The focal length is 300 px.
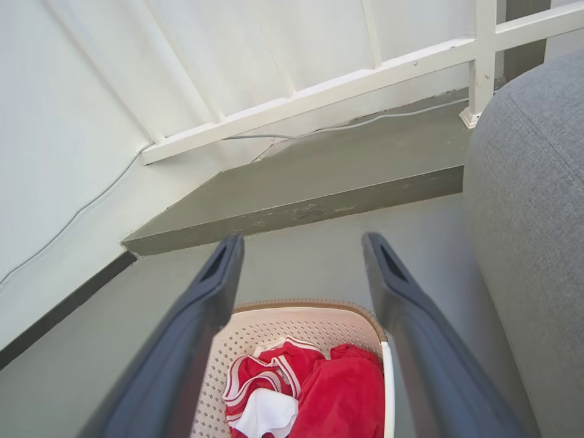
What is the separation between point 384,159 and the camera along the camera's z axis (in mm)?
682

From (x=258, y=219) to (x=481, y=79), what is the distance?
56.1 centimetres

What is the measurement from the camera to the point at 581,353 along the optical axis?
0.594 feet

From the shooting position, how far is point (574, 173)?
208 millimetres

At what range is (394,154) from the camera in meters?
0.681

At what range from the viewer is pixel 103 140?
2.459 feet

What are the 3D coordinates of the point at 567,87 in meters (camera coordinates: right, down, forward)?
(0.238, -0.114, 0.248)

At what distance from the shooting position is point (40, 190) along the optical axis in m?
0.708

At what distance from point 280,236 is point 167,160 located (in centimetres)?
41.3

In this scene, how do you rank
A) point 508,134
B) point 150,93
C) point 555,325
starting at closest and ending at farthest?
point 555,325, point 508,134, point 150,93

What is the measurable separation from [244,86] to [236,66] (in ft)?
0.198

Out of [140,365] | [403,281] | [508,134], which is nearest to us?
[140,365]

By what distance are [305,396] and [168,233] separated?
0.597 m

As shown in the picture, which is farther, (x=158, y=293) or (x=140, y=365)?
(x=158, y=293)

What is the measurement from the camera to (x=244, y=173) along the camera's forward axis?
897 mm

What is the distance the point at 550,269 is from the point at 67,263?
1.001 metres

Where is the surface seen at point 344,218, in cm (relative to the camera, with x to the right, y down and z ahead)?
(12.3, -0.2, 70.0)

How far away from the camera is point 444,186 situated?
61.3cm

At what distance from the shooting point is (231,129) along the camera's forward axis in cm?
72.3

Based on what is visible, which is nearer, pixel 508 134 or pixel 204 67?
pixel 508 134

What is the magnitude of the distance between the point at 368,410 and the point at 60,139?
83.9 centimetres

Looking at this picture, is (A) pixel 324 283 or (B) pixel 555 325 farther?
(A) pixel 324 283

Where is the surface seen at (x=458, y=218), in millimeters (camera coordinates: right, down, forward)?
(323, 0, 576)
